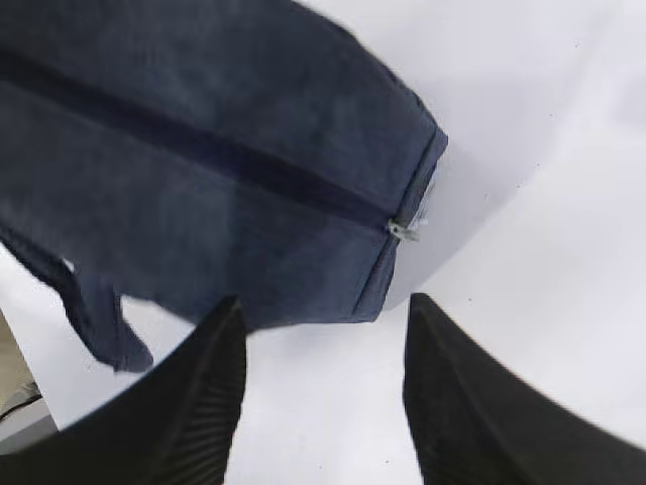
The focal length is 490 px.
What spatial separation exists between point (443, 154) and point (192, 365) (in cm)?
25.9

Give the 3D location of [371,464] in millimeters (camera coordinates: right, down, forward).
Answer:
(28, 147, 305)

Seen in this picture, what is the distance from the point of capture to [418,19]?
33.3cm

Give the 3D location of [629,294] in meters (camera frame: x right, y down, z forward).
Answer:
(0.168, 0.039, 0.276)

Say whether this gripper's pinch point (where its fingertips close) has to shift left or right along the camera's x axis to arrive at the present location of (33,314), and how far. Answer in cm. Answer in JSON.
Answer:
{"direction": "left", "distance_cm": 22.9}

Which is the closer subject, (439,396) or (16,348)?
(439,396)

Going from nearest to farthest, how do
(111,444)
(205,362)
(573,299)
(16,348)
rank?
(111,444)
(205,362)
(573,299)
(16,348)

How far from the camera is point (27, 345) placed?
0.392m

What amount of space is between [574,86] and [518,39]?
0.045 meters

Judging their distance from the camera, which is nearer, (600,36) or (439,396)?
(439,396)

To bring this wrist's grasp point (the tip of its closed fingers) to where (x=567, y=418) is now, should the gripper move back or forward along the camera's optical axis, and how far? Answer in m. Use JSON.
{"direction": "back", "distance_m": 0.050}

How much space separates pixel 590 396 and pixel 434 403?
229mm

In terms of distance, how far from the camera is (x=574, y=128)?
0.296 m

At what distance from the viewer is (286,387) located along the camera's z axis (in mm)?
327

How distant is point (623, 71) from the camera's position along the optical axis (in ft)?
0.958

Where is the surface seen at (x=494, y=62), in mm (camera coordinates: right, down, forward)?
(106, -102, 315)

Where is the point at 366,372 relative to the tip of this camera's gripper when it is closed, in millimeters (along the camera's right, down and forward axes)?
(27, 68, 192)

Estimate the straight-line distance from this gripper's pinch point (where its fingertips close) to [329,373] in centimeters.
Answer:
21.1

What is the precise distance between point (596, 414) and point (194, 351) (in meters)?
0.263

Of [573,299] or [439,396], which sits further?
[573,299]

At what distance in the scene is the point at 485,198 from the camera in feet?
1.002

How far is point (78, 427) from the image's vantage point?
0.069 metres

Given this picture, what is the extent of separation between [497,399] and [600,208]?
25.0cm

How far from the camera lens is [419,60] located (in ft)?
1.080

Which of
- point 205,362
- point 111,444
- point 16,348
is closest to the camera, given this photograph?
point 111,444

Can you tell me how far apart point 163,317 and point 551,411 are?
1.074 feet

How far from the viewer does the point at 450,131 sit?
1.040ft
